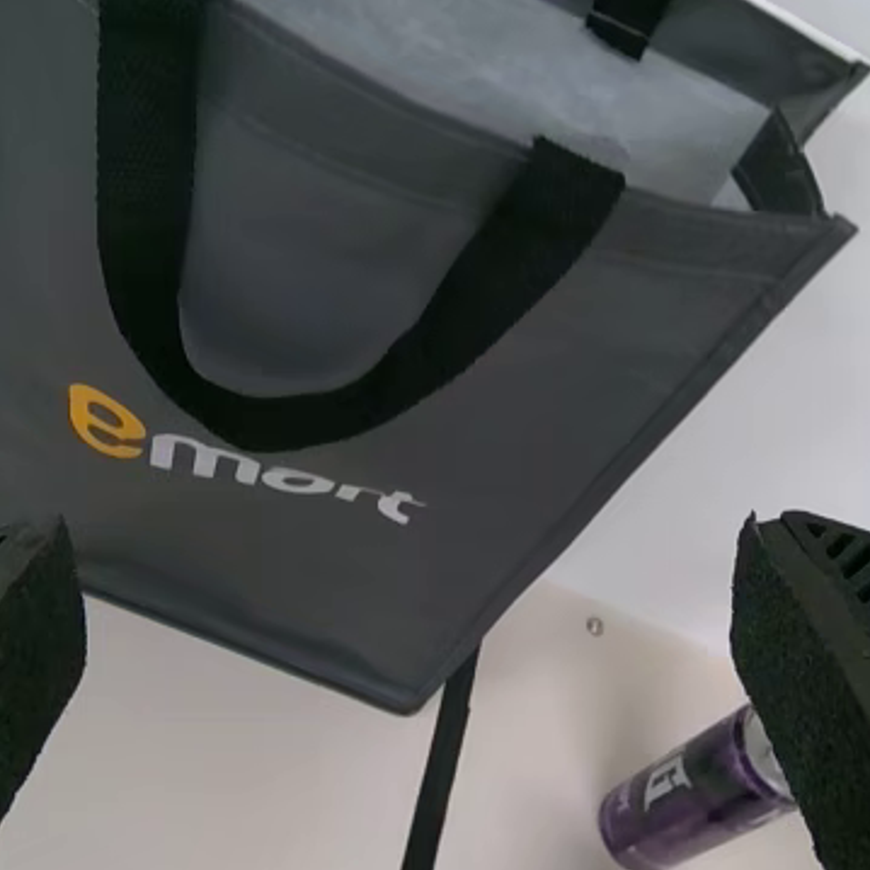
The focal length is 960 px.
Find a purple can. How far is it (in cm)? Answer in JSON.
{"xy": [720, 786], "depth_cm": 49.1}
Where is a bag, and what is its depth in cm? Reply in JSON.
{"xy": [321, 347], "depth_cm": 31.3}
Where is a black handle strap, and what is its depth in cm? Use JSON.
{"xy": [548, 216], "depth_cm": 24.7}
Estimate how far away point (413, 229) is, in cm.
26.7
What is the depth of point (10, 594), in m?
0.097
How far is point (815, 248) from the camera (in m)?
0.280
